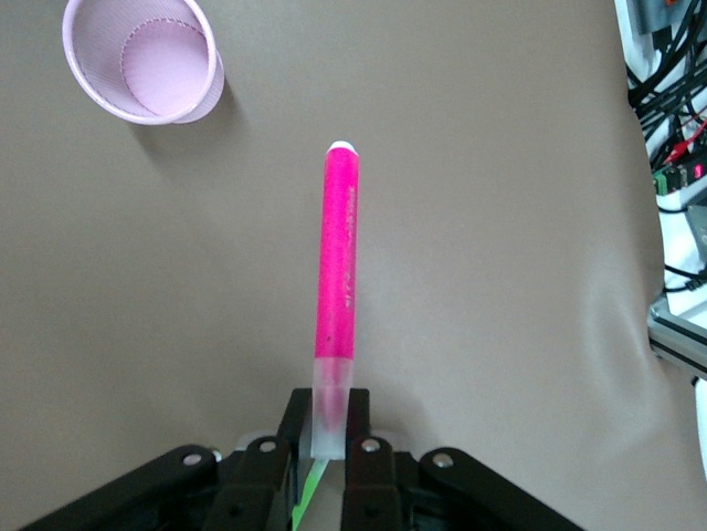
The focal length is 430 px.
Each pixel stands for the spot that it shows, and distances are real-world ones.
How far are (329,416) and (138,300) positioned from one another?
32.7 cm

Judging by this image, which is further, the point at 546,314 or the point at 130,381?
the point at 546,314

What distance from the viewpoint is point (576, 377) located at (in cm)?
54.2

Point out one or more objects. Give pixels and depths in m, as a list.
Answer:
- cup [147,61]: 0.346 m

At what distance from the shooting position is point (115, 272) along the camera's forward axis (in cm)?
39.8

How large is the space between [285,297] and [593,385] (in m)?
0.42

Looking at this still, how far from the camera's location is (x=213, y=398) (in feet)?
1.49

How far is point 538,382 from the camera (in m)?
0.53

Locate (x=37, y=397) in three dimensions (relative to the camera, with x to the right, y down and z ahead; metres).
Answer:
(-0.315, 0.125, 0.418)

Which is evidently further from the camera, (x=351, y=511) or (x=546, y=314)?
(x=546, y=314)

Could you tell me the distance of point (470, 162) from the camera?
43.2cm

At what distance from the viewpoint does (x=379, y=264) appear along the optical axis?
44.6 centimetres

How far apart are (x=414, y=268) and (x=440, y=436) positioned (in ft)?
0.73

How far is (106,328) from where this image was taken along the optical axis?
0.41 m

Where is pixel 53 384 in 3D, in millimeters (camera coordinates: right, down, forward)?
(-298, 112, 417)

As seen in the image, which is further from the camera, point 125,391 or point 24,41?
point 125,391

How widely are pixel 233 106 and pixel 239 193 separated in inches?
2.98

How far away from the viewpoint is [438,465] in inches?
4.26
